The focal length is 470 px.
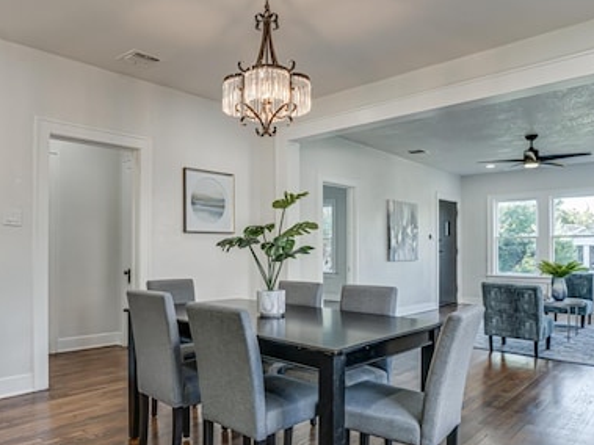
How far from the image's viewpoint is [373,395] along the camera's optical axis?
2123 mm

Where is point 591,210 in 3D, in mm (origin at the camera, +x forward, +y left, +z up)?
(8670, -5080, 182)

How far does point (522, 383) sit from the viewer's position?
4076mm

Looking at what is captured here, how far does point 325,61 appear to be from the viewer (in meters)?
4.06

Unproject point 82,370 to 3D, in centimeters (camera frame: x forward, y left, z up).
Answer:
(410, 197, -135)

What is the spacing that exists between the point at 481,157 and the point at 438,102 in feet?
13.8

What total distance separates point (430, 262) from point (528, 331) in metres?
3.98

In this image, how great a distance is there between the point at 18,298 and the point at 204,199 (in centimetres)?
198

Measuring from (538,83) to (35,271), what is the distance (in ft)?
13.3

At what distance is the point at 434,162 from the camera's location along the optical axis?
846cm

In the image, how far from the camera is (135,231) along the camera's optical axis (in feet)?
14.1

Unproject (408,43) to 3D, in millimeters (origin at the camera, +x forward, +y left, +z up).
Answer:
(3737, -828, 1354)

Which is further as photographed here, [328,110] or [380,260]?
[380,260]

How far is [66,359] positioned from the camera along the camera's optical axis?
449cm

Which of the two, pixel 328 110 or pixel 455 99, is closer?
pixel 455 99

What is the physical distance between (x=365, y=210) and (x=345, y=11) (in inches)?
167

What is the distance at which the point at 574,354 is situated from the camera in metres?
5.16

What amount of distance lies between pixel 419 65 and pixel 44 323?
376 centimetres

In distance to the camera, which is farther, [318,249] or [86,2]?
[318,249]

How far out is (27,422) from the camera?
286 centimetres

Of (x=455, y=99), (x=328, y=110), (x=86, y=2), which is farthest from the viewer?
(x=328, y=110)

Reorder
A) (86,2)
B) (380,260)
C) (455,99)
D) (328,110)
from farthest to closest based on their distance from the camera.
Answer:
(380,260) > (328,110) > (455,99) > (86,2)

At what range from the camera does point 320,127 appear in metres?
4.93
